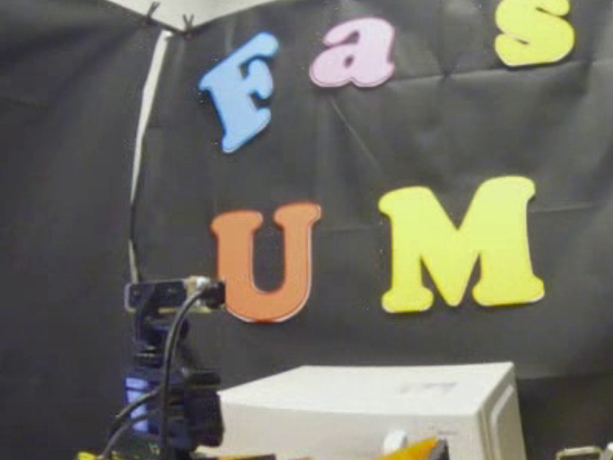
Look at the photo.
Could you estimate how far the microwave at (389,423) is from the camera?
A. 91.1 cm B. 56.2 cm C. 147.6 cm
B.
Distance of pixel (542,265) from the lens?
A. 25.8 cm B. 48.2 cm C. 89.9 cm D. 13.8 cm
C.
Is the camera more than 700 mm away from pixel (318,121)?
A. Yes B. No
A.
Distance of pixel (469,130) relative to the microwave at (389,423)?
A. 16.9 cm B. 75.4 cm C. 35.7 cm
B.
